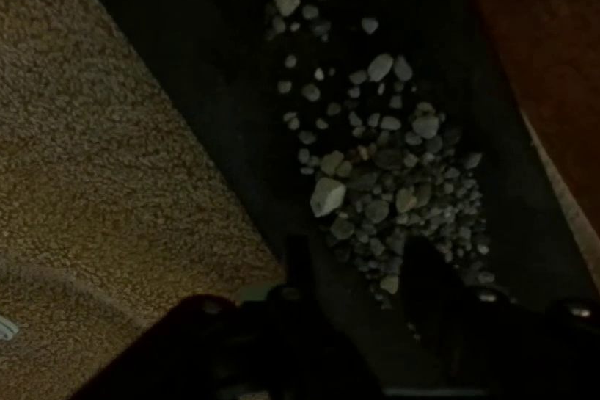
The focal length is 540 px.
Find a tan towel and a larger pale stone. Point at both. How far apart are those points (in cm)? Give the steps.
Tan towel: pixel (1, 169), depth ≈ 21.9 cm
Larger pale stone: pixel (328, 197), depth ≈ 20.1 cm
Difference in the image plane ≈ 13.1 cm
Depth difference = 21.9 - 20.1 = 1.8 cm
Straight-line distance = sqrt(difference in the image plane^2 + depth difference^2) = sqrt(13.1^2 + 1.8^2) = 13.2 cm
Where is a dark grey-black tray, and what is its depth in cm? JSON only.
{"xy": [237, 95], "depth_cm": 19.1}
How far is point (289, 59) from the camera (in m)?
0.18
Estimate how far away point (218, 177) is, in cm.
21.3
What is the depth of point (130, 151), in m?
0.21
